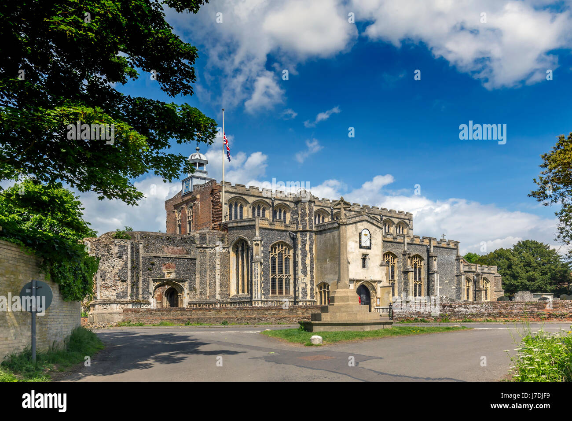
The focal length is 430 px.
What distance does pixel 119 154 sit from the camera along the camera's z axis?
10.0 metres

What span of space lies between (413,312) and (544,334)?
20990 millimetres

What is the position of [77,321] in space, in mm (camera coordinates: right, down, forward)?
(-7508, 4004, 15484)

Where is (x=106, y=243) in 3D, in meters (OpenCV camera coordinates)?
(-13.38, 2.45, 32.06)

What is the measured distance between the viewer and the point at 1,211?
21641mm

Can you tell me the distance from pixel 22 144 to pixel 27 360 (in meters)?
4.76

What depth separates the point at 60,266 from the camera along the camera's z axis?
39.9 ft

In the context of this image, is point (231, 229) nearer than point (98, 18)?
No

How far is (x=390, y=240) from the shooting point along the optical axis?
44188mm

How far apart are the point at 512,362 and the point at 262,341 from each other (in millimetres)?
9349

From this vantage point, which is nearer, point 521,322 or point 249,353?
point 249,353

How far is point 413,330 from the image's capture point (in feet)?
63.1

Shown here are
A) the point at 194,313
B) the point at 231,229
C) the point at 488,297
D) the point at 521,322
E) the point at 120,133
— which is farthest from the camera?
the point at 488,297

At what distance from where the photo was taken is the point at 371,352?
12.6 metres

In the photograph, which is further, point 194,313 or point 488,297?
point 488,297

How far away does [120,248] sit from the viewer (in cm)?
3241

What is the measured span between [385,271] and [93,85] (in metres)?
34.8

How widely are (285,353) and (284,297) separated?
24.2m

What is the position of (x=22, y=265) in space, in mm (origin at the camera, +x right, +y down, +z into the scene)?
(-6177, 1295, 10078)

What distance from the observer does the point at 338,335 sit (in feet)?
52.8

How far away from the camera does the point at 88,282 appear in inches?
595

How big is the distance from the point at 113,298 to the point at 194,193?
15.3 metres
